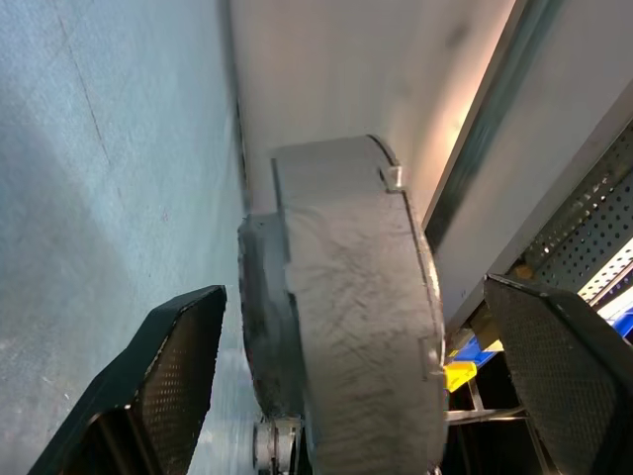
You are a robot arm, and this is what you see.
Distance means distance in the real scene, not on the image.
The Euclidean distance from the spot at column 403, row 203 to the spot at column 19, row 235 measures 0.108 meters.
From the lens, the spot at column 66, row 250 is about 0.133 meters away.
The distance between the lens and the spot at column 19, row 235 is 0.110 meters.
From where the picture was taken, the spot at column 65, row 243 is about 0.132 meters away.
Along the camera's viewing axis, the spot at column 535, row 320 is 0.081 meters out.
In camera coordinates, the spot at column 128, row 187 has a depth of 0.179 meters.
